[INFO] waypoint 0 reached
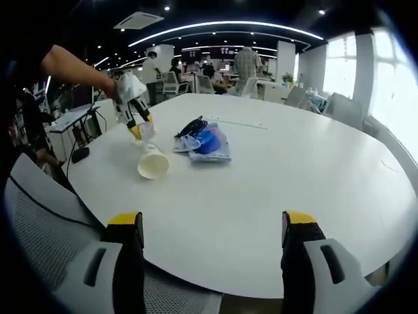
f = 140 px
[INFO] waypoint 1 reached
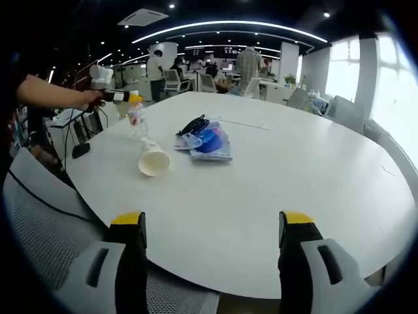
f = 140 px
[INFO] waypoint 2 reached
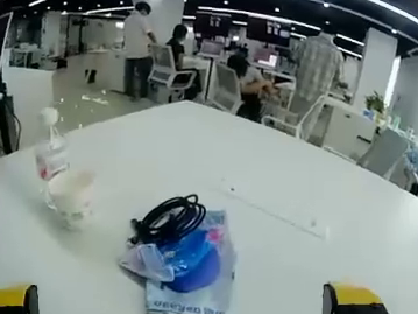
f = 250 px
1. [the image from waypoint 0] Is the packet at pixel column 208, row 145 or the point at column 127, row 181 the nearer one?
point at column 127, row 181
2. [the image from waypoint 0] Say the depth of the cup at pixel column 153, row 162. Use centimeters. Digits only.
30.4
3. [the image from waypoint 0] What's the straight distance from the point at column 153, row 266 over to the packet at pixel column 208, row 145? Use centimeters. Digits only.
32.8
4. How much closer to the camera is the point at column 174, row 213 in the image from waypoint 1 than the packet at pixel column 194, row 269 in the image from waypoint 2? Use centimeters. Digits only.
6.9
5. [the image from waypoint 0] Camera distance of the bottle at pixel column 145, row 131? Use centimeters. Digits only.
39.4
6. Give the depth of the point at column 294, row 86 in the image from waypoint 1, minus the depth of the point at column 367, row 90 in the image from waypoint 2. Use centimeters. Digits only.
-168.2
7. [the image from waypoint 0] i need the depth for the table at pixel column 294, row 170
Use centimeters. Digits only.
33.2
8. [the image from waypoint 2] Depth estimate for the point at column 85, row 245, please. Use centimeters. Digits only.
32.5
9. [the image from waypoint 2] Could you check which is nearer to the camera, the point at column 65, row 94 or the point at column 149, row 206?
point at column 149, row 206
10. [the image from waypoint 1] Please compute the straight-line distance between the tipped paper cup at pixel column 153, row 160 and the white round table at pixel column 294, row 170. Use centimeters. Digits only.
37.0
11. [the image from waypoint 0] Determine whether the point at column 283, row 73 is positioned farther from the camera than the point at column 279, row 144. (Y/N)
Y
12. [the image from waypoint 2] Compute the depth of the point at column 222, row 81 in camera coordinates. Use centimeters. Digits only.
258.3
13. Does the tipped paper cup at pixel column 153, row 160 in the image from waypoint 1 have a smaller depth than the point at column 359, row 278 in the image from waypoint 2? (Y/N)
Y
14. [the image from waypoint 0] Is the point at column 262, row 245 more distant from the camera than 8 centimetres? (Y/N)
Y
